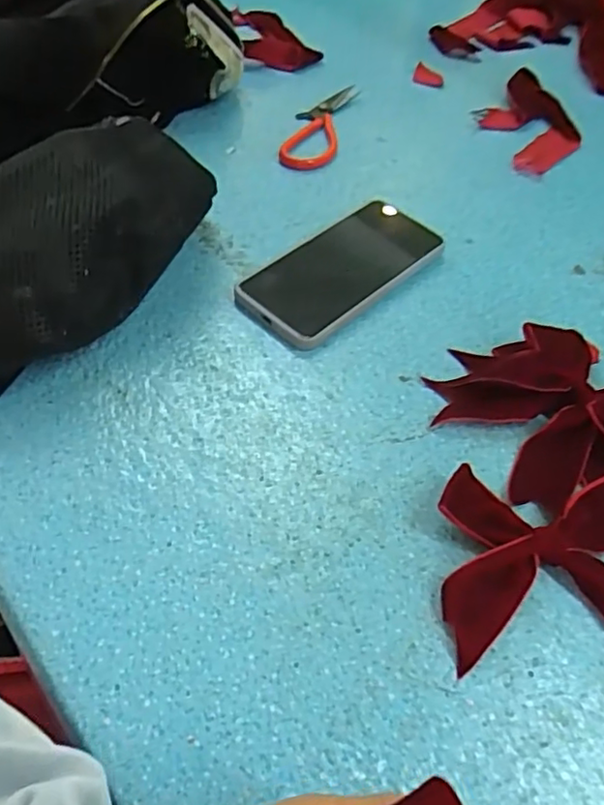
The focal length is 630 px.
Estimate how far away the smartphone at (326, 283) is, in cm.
47.1
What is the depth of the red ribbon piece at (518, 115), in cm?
62.9
